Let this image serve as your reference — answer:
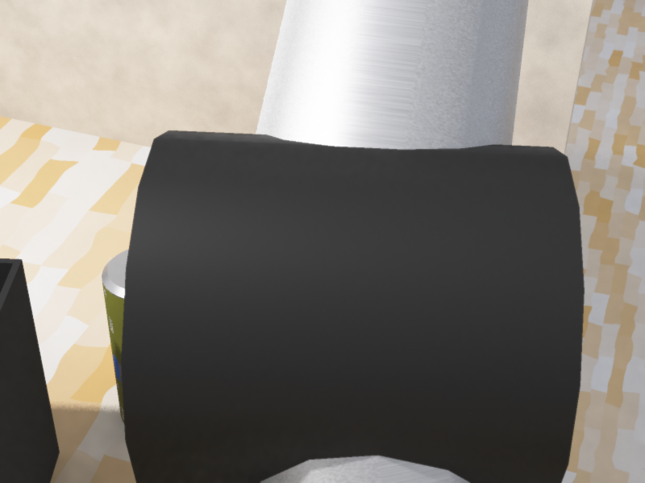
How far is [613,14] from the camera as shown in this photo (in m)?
2.931

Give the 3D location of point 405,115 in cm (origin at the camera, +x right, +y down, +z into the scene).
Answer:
(1.8, -2.7, 23.3)

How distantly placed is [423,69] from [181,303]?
77 mm

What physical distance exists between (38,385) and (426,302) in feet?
1.717

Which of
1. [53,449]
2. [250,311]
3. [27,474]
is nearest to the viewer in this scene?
[250,311]

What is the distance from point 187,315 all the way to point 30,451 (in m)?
0.503

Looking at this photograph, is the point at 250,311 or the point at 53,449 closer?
the point at 250,311

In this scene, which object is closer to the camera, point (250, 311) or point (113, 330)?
point (250, 311)

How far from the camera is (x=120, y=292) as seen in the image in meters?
0.675

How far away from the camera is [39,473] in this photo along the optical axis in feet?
2.279

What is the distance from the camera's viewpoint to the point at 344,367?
0.679ft

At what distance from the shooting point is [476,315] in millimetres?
206

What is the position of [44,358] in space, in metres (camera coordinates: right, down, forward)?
(-0.208, 0.088, 0.815)

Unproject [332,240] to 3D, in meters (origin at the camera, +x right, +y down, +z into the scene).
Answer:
(0.002, 0.000, 0.211)

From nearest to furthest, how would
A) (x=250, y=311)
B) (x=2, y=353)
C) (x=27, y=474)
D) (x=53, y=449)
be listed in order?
(x=250, y=311), (x=2, y=353), (x=27, y=474), (x=53, y=449)

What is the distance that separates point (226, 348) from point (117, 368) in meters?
0.533

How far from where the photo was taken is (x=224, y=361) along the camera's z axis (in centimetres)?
20.8

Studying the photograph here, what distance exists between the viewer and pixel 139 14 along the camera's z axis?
95.9 centimetres

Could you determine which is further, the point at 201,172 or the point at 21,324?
the point at 21,324

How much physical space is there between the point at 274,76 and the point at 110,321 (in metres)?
0.469

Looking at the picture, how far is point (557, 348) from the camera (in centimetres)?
20.6

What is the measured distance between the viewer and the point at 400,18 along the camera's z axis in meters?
0.245

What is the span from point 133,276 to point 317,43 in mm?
74
